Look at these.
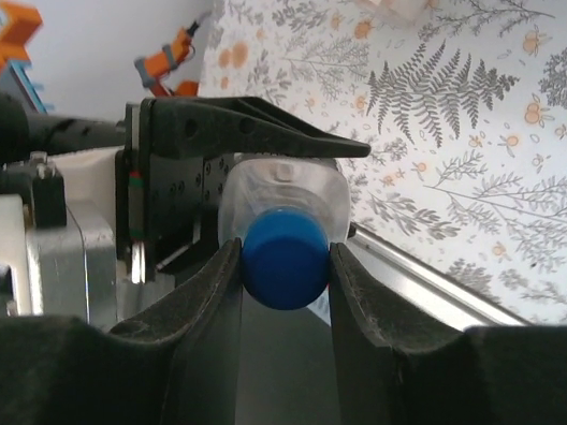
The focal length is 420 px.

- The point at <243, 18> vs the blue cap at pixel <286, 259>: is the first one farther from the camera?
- yes
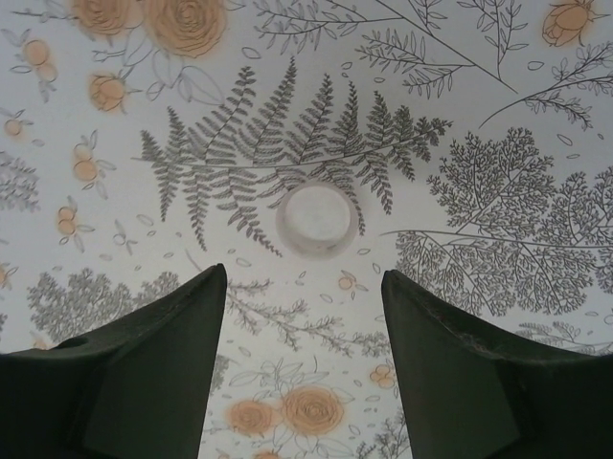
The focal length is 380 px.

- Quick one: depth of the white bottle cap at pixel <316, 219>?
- about 20.3 centimetres
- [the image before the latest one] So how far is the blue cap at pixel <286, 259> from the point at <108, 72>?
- about 68.2 centimetres
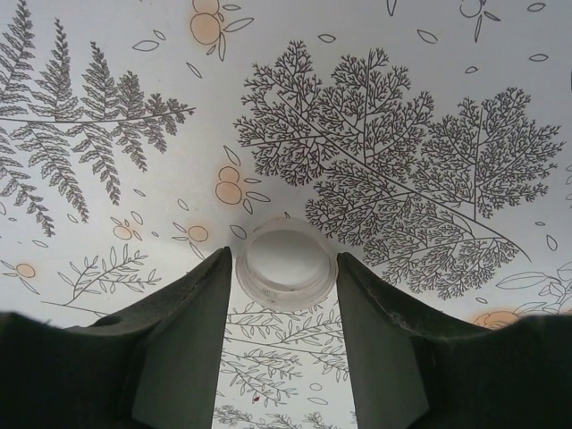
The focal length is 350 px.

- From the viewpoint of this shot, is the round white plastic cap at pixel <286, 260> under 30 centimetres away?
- yes
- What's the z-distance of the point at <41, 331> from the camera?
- about 4.0 centimetres
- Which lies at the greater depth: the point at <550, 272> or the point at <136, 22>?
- the point at <550, 272>
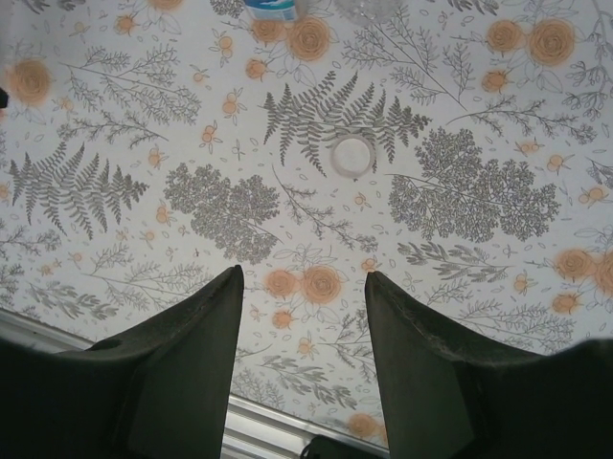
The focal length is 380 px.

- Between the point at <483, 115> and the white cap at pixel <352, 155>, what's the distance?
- about 12.5 centimetres
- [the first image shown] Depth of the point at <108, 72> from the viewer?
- about 69.1 centimetres
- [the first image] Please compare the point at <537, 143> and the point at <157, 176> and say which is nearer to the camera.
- the point at <157, 176>
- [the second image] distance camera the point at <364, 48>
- about 17.6 centimetres
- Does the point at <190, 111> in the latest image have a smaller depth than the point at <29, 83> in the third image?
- no
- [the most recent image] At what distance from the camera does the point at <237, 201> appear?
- about 38.1 centimetres
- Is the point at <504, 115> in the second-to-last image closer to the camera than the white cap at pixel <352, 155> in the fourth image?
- yes
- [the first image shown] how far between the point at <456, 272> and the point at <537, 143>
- about 13.6 centimetres
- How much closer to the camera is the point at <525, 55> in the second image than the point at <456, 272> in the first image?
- 22.8 centimetres
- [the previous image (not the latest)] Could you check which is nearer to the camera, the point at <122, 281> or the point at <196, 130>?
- the point at <196, 130>
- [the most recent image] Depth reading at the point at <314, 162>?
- about 36.7 centimetres
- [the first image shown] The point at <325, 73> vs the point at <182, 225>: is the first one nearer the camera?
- no
